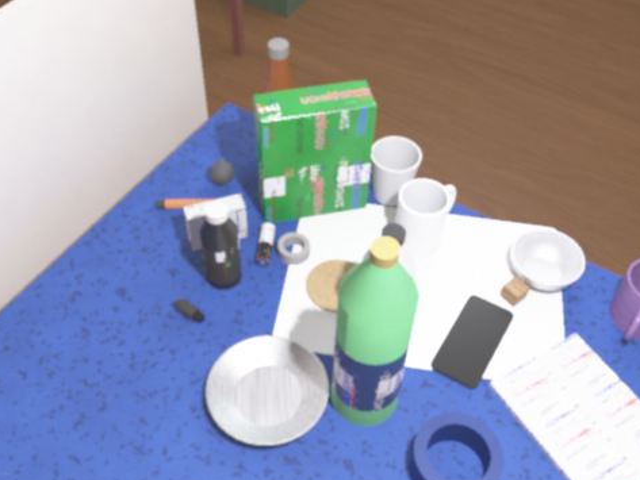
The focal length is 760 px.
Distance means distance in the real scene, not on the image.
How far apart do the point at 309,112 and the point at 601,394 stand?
541mm

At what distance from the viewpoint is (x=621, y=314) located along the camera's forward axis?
3.501 ft

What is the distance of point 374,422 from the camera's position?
974mm

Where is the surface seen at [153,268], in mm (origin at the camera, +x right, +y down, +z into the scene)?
(-249, 42, 1133)

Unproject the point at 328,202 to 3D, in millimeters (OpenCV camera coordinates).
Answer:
(12, -59, 1187)

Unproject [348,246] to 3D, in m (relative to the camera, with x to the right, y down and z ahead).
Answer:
(0.043, 0.010, 1.168)

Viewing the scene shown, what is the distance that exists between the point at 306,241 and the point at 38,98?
432 millimetres

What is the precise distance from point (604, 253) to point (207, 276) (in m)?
1.60

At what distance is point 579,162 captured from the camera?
2.58 meters

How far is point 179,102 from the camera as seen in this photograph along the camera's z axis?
1355mm

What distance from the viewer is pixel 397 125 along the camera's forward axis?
2.68m

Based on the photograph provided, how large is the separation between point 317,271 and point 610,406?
0.44 meters

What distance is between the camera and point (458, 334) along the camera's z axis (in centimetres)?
106.1

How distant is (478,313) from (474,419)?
0.19m

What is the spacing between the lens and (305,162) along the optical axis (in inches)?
43.65

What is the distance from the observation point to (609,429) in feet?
3.20

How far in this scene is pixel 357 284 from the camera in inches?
31.37
